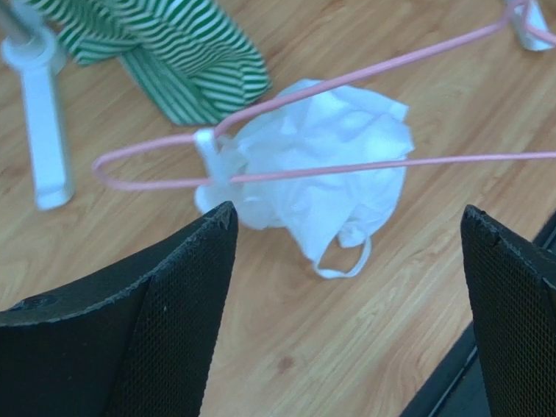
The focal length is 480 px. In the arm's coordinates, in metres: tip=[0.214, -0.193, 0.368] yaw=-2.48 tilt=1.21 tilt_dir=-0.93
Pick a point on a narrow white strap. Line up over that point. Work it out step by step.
Narrow white strap: pixel (332, 274)
Spot straight below the gripper: (325, 292)
Offset right in the image ~ 0.006 m
Offset up in the image ~ 0.016 m
Image right, in the arm's axes = (cos(yaw), sin(yaw)) = (cos(-2.48), sin(-2.48)) = (-0.789, -0.614)
Image up, in the arm's axes = (-sin(yaw), cos(yaw)) = (0.614, -0.789)
Move = offset right * image right + offset up * image up = 0.006 * (-0.789, -0.614) + 0.016 * (0.614, -0.789) = (0.005, -0.016) m
New position = tip + move = (0.214, -0.193) + (0.005, -0.016) = (0.219, -0.209) m
Length of the move = sqrt(0.005**2 + (-0.016)**2) = 0.017 m
Already lined up (within 0.02 m)? 0.017 < 0.02, so yes
